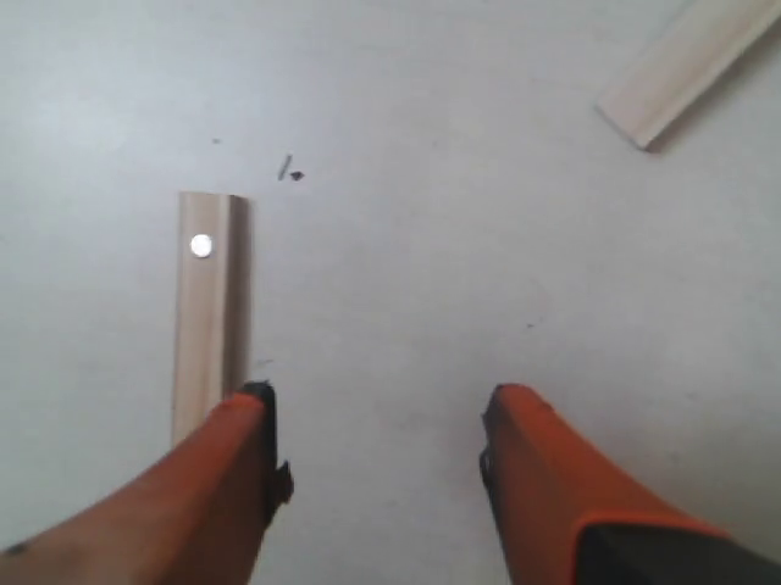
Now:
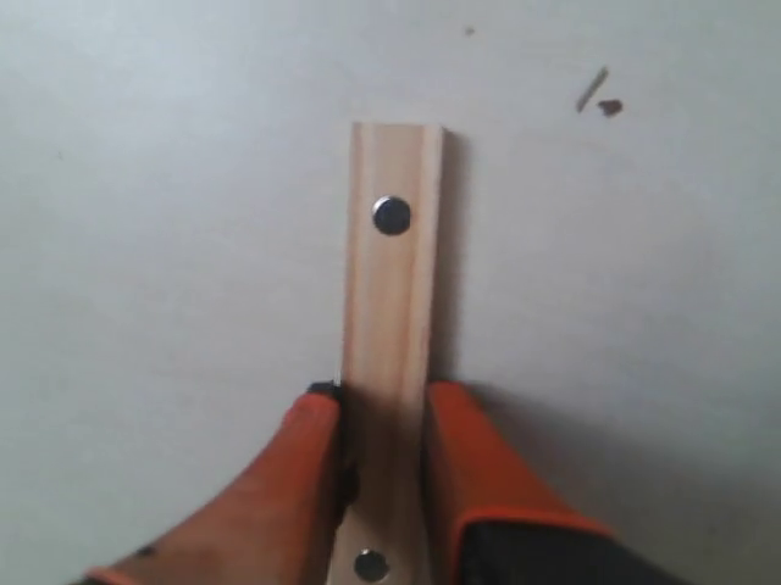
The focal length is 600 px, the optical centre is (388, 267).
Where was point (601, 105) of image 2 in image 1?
[291, 175]
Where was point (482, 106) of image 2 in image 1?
[230, 182]
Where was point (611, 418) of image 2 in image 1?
[327, 359]
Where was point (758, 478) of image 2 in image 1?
[414, 386]
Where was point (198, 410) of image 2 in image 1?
[89, 387]
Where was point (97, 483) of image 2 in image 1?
[31, 445]
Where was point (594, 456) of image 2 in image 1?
[321, 384]
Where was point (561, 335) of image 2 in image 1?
[291, 310]
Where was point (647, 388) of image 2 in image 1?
[343, 336]
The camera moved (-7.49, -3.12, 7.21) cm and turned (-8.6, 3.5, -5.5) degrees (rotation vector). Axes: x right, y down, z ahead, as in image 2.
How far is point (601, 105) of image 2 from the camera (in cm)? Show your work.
Same point in image 1: (291, 175)
Lens distortion: small
With the camera's turn undone = (291, 175) rotated by (8.6, -3.5, 5.5) degrees = (263, 67)
Disparity in x = 263 - 601 = -338 px
Pixels from centre = 263 - 388 = -125 px
Depth = (focal length * move right - pixels from centre * move ahead) / disparity = (600 * (-7.49) - (-125) * 7.21) / (-338) = (-4494 - (-901.25)) / (-338) = -3592.75 / (-338) = 10.6 cm
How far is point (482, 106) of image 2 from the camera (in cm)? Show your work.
Same point in image 1: (230, 182)
Lens distortion: small
With the camera's turn undone = (230, 182) rotated by (8.6, -3.5, 5.5) degrees = (198, 67)
Disparity in x = 198 - 482 = -284 px
Pixels from centre = 198 - 388 = -190 px
Depth = (focal length * move right - pixels from centre * move ahead) / disparity = (600 * (-7.49) - (-190) * 7.21) / (-284) = (-4494 - (-1369.9)) / (-284) = -3124.1 / (-284) = 11.0 cm
